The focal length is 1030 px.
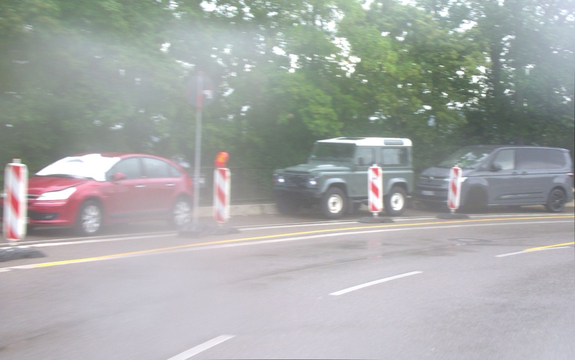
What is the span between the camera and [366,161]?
2515 cm

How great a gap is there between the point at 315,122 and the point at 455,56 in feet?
20.3

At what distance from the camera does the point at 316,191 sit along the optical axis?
24549mm

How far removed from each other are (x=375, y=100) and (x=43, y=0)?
541 inches

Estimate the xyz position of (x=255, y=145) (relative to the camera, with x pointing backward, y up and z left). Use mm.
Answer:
(-29055, 867, 865)

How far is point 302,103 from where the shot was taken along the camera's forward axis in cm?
2708

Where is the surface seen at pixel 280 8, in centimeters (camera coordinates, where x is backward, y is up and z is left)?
(-3337, 540, 17)

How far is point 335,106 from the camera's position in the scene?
27.3 m

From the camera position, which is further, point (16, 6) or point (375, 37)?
point (375, 37)

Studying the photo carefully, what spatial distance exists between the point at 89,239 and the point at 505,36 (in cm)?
1929

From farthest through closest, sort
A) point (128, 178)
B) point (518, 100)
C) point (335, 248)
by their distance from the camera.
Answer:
1. point (518, 100)
2. point (128, 178)
3. point (335, 248)

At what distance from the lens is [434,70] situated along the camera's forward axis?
32.5 meters

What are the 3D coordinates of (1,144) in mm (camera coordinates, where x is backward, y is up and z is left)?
(-21975, 684, 6096)

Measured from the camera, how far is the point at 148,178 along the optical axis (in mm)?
19274

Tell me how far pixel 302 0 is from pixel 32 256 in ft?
58.9

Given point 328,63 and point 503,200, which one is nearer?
point 503,200

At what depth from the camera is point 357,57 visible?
32.8m

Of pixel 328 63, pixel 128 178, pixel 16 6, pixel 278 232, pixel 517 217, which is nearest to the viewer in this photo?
pixel 128 178

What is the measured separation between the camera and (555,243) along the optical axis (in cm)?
1981

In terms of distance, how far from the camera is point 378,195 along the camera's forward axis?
23559 mm

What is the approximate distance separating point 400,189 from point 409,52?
5.36m

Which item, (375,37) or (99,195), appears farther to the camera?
(375,37)

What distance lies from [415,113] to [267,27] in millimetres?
5282
